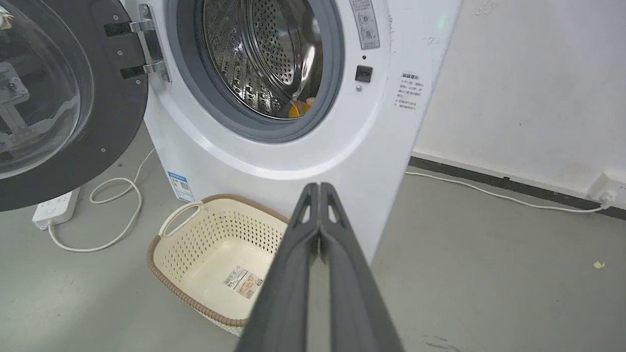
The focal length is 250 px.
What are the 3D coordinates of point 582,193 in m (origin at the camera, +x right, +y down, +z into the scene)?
(0.912, 0.059, 0.796)

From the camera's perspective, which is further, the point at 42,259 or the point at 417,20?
the point at 42,259

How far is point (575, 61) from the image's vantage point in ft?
2.048

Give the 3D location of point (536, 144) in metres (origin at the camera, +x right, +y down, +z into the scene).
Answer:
(0.716, -0.102, 0.773)

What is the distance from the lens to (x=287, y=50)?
2.531 ft

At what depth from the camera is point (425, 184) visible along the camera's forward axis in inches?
36.01

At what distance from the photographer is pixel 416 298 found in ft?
1.944

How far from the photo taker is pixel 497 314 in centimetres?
56.1

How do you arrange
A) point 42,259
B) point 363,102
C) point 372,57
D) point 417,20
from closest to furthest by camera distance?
point 417,20, point 372,57, point 363,102, point 42,259

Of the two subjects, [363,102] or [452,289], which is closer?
[363,102]

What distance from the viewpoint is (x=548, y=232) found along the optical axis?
2.454 ft

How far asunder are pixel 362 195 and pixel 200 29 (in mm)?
458

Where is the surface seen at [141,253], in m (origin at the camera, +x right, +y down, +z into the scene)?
(-0.456, 0.206, 0.647)

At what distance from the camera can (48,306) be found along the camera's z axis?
53.0 centimetres

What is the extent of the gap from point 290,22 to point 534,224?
98.5 centimetres

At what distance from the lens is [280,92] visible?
0.831 meters

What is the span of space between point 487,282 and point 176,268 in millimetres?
765

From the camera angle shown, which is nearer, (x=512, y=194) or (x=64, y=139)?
(x=64, y=139)

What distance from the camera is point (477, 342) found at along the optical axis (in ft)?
1.698

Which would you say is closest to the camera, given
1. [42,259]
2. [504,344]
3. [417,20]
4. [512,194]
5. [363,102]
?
[417,20]

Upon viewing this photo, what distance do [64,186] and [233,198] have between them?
327 mm

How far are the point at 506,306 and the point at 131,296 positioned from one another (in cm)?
88.8

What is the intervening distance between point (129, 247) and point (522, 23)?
121.6 centimetres
